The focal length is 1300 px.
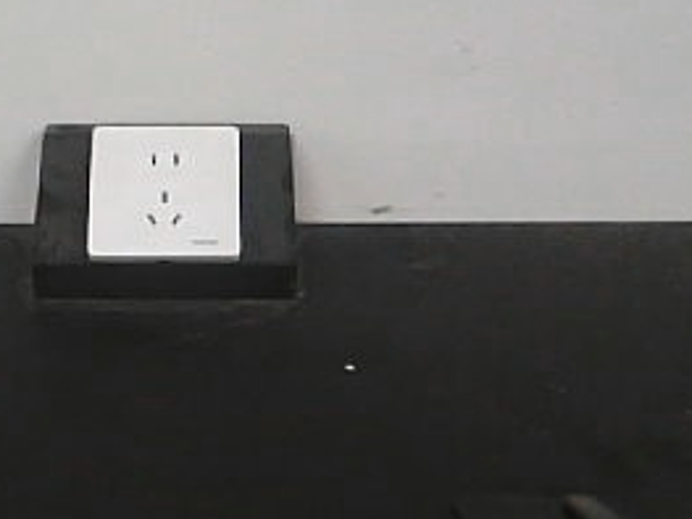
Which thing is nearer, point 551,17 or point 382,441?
point 382,441

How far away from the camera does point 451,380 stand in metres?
0.67

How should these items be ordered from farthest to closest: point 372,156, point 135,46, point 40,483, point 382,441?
1. point 372,156
2. point 135,46
3. point 382,441
4. point 40,483

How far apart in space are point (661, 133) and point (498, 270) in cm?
12.9

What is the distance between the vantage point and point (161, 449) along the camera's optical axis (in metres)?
0.61

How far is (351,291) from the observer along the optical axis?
74.1cm

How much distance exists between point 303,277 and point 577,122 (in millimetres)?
187

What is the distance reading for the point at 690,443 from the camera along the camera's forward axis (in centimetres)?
64.1

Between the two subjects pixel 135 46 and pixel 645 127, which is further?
pixel 645 127

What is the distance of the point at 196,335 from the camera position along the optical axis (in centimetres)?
69.4

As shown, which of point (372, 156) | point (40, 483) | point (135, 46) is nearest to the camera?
point (40, 483)

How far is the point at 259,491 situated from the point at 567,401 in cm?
16.8

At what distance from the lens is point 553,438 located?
2.088ft

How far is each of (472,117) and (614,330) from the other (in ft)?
0.50

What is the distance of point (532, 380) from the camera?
677 millimetres

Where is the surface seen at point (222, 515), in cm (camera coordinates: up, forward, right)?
(-11.3, 57.5, -5.4)

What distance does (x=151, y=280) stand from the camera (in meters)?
0.71

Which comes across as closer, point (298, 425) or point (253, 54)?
point (298, 425)

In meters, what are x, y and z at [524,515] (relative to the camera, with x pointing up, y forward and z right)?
(-0.022, 0.115, 0.015)

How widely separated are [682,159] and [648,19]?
0.307 feet

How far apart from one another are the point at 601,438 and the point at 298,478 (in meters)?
0.15

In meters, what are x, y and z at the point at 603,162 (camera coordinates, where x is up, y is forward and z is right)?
(0.058, 0.804, 0.152)

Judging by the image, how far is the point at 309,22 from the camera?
2.428 feet
